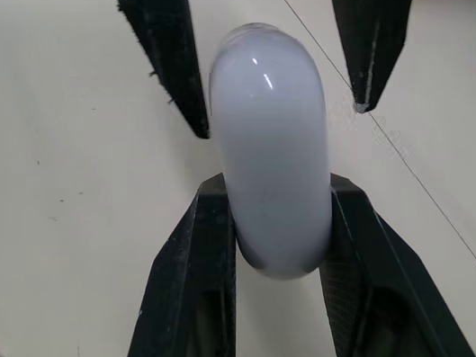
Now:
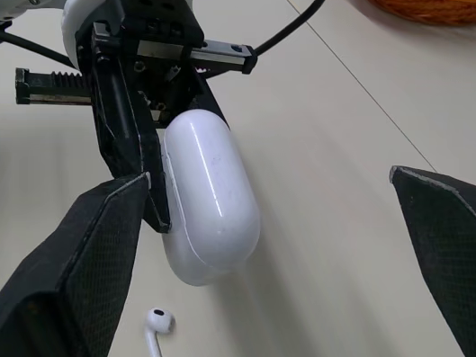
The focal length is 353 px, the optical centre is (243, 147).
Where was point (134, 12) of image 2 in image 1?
moved
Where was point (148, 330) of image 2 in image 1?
out of view
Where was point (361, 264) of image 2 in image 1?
hidden
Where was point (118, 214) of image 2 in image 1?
on the gripper
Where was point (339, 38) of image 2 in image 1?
out of view
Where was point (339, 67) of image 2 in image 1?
out of view
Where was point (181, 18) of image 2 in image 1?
moved
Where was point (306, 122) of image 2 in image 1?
hidden
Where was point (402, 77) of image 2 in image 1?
hidden
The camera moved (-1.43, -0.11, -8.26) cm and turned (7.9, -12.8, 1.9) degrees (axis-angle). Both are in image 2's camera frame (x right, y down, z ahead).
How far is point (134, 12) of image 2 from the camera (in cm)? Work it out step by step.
Same point in image 1: it moved, so can't triangulate
Estimated depth ≈ 13.3 cm
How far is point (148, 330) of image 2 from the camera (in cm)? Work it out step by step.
Same point in image 1: out of view, so can't triangulate
Estimated depth ≈ 21.5 cm
